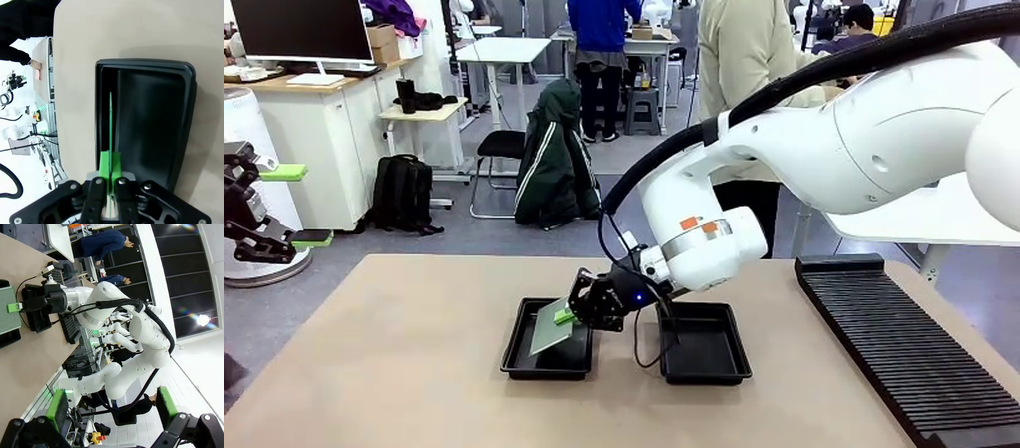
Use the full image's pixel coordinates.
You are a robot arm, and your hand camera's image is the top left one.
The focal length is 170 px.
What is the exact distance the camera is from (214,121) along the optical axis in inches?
4.69

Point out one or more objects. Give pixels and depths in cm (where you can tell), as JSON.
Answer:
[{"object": "tray", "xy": [155, 116], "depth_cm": 17.3}, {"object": "board", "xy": [110, 121]}]

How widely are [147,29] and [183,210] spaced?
0.562ft

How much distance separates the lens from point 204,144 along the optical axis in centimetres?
12.9

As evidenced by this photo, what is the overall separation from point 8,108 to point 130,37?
2331mm

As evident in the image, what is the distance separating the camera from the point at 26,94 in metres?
2.573

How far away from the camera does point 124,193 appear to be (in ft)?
0.302

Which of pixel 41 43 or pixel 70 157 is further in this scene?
pixel 41 43

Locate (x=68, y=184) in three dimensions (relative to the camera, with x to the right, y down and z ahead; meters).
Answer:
(-0.029, 0.048, 0.100)

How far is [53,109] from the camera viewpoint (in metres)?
1.464

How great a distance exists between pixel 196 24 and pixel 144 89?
0.090m

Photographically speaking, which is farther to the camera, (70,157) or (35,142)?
(35,142)

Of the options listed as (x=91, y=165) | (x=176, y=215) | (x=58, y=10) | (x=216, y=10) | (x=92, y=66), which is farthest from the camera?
(x=58, y=10)

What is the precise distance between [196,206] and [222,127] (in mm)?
87

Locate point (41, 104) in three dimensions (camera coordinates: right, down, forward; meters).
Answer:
(-0.787, -0.089, 1.747)

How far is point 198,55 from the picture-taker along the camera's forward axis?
12.3 centimetres

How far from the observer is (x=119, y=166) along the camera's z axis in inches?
5.04

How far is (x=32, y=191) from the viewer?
244.3 cm
